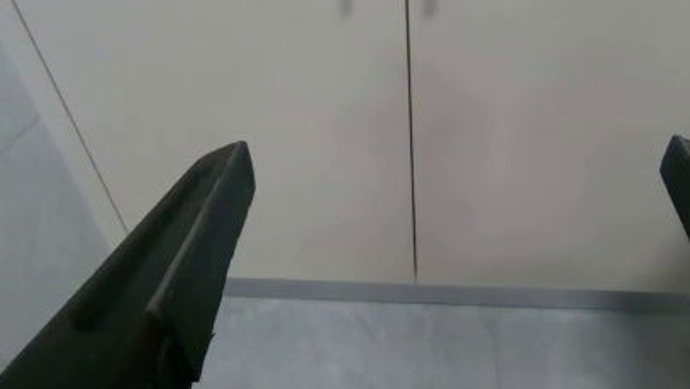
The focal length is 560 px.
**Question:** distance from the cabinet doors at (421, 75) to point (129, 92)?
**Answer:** 340 mm

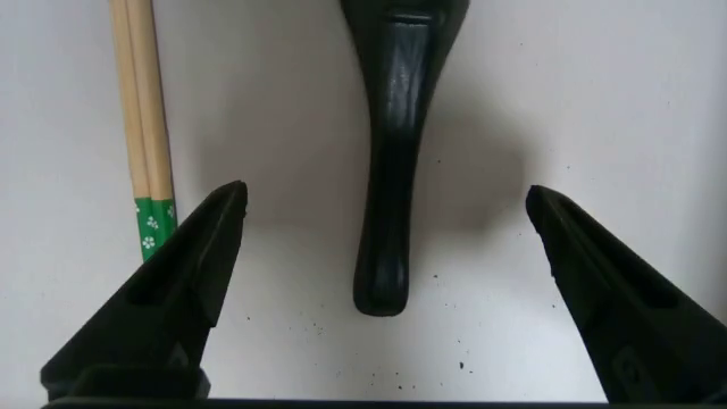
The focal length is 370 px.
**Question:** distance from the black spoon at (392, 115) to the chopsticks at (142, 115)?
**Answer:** 92 mm

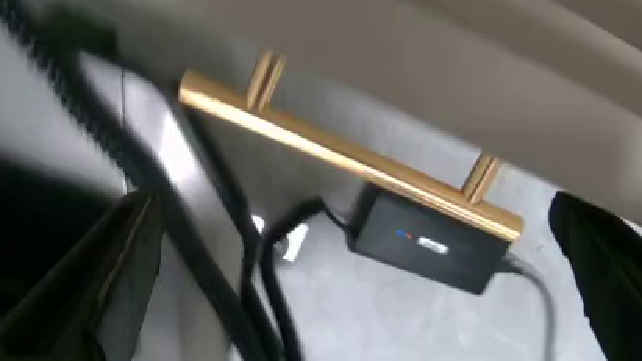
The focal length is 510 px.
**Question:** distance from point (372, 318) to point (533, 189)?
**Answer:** 273 mm

